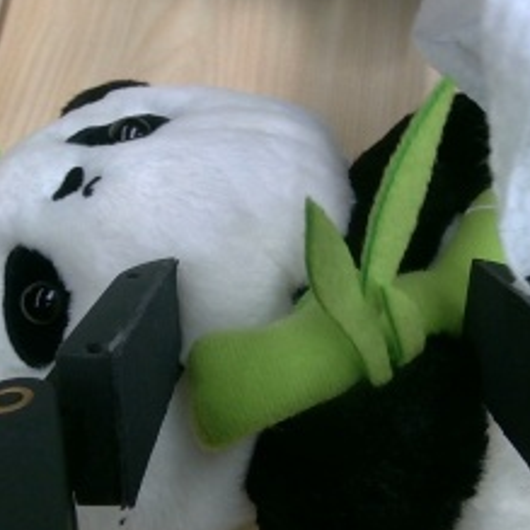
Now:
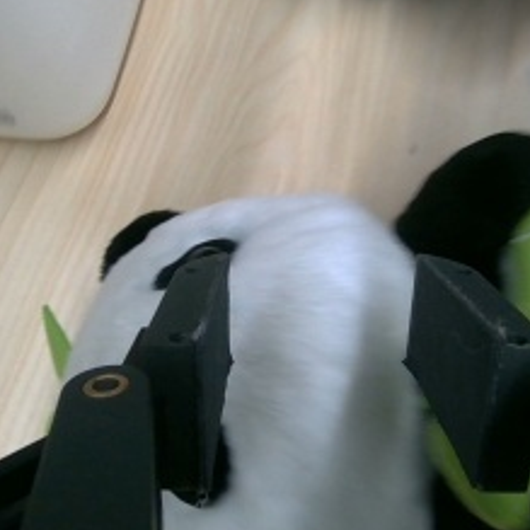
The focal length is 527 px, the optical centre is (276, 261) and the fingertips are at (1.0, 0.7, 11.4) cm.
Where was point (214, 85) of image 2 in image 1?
[96, 75]
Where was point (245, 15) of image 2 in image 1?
[128, 0]
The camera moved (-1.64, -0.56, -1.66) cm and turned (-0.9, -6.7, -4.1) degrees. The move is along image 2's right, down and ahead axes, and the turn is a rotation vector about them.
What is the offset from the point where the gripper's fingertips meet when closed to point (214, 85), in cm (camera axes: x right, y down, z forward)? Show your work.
Same point in image 1: (96, 75)
Lens distortion: small
Corrected for the turn = (96, 75) rotated by (0.9, 6.7, 4.1) degrees = (175, 62)
Parallax in x = 175 − 214 = -39 px
Pixels from centre = 175 − 276 = -101 px
Depth = (focal length × move right − pixels from centre × move ahead) ÷ parallax = (527 × (-1.64) − (-101) × (-1.66)) ÷ (-39) = (-864.28 − 167.66) ÷ (-39) = -1031.94 ÷ (-39) = 26.5 cm
Right of the camera = (x − centre x) × depth ÷ focal length = (214 − 276) × 26.5 ÷ 527 = -3.1 cm
Down from the camera = (y − centre y) × depth ÷ focal length = (85 − 261) × 26.5 ÷ 527 = -8.9 cm
From the fingertips = (right, down, depth) − fingertips = (-3.1, -8.9, 26.5) − (1.0, 0.7, 11.4) = (-4.1, -9.6, 15.1) cm
Would closing now pinch that exact spot? no
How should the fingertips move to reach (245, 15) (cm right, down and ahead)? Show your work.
Same point in image 1: (128, 0)
Lens distortion: small
Corrected for the turn = (128, 0) rotated by (0.9, 6.7, 4.1) degrees = (211, -12)
Parallax in x = 211 − 245 = -34 px
Pixels from centre = 211 − 276 = -65 px
Depth = (focal length × move right − pixels from centre × move ahead) ÷ parallax = (527 × (-1.64) − (-65) × (-1.66)) ÷ (-34) = (-864.28 − 107.9) ÷ (-34) = -972.18 ÷ (-34) = 28.6 cm
Right of the camera = (x − centre x) × depth ÷ focal length = (245 − 276) × 28.6 ÷ 527 = -1.7 cm
Down from the camera = (y − centre y) × depth ÷ focal length = (15 − 261) × 28.6 ÷ 527 = -13.4 cm
From the fingertips = (right, down, depth) − fingertips = (-1.7, -13.4, 28.6) − (1.0, 0.7, 11.4) = (-2.7, -14.1, 17.2) cm
Would closing now pinch that exact spot? no
